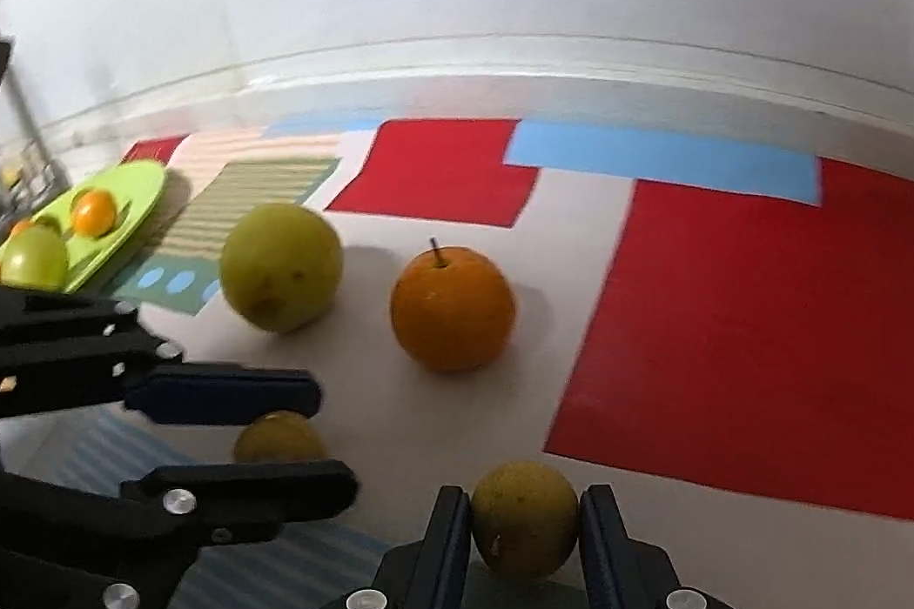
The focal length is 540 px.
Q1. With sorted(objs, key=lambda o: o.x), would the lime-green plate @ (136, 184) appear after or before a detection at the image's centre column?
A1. before

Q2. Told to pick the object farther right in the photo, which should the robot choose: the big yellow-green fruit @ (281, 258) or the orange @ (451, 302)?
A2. the orange

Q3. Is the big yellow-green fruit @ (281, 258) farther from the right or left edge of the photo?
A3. right

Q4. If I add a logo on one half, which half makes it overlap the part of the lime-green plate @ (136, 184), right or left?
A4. left

